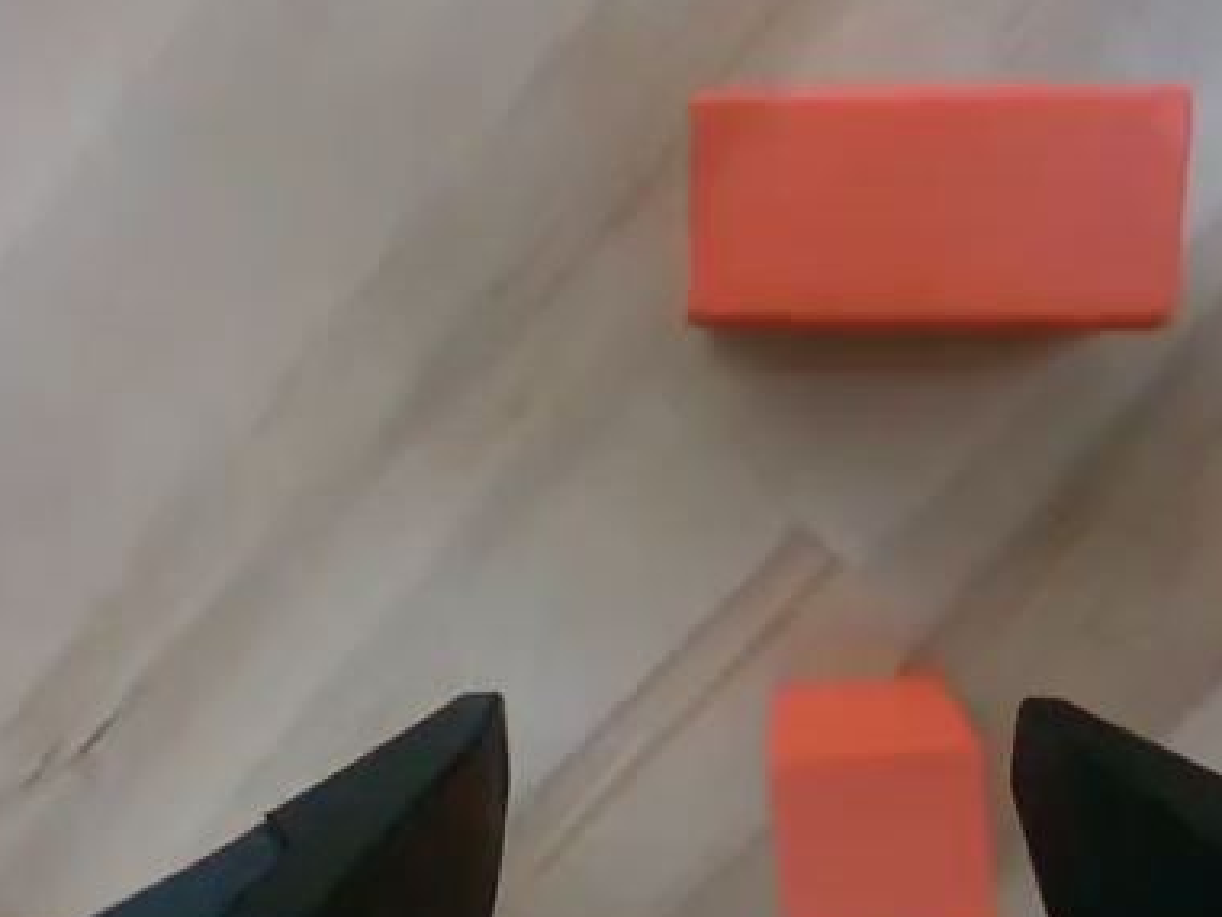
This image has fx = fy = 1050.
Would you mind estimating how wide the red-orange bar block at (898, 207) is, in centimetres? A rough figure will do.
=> I'd say 3 centimeters.
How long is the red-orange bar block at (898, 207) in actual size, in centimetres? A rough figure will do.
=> Around 6 centimeters, longest side.
